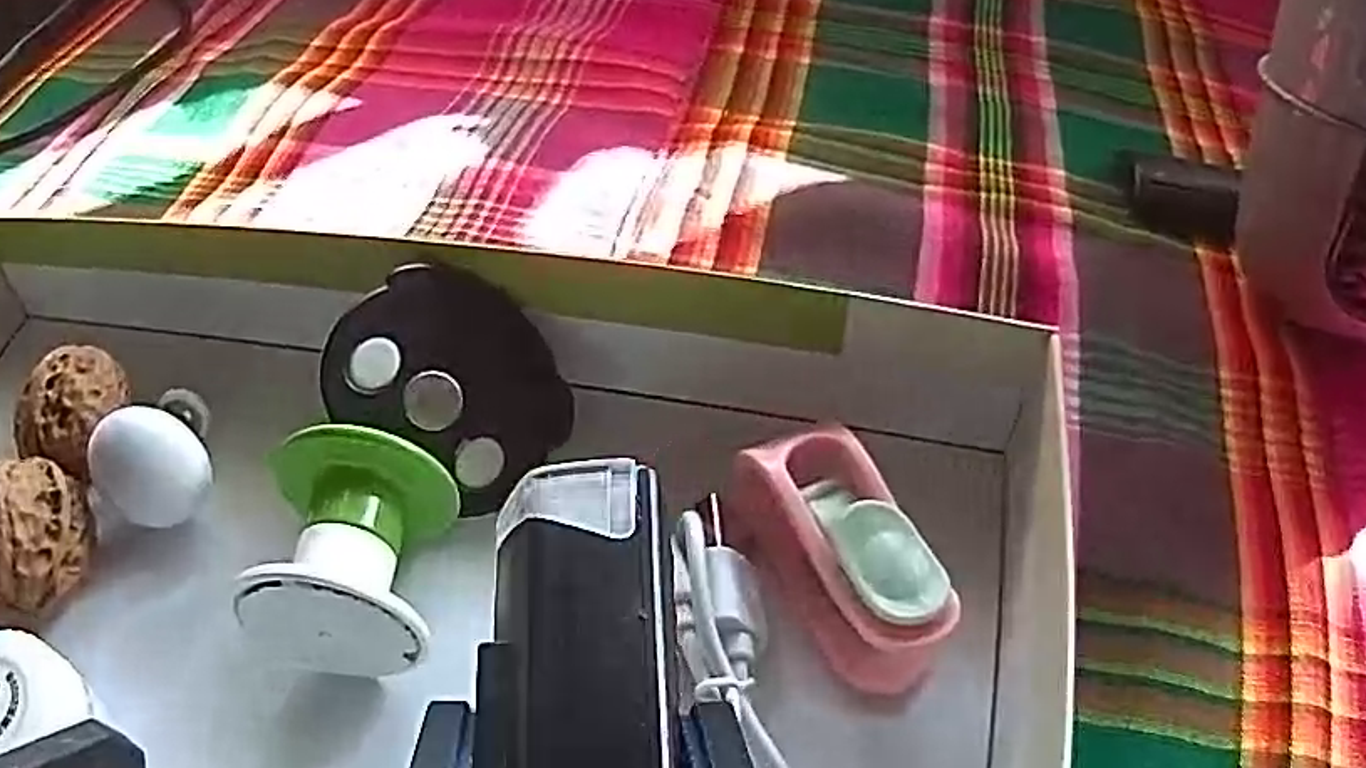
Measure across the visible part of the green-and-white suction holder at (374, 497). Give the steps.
Physical size ≈ 4.2 cm
Edge pixels: (320, 671), (373, 429)
Apparent size = √((373 − 320)² + (671 − 429)²) = 248 px
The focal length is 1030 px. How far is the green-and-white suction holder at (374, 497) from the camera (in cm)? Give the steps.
Depth = focal length × physical size ÷ apparent size = 1030 × 4.2 ÷ 248 = 17.4 cm
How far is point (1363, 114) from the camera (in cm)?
15.5
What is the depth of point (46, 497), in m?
0.179
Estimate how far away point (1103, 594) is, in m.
0.173
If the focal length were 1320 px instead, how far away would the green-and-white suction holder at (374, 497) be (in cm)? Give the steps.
Depth = focal length × physical size ÷ apparent size = 1320 × 4.2 ÷ 248 = 22.4 cm
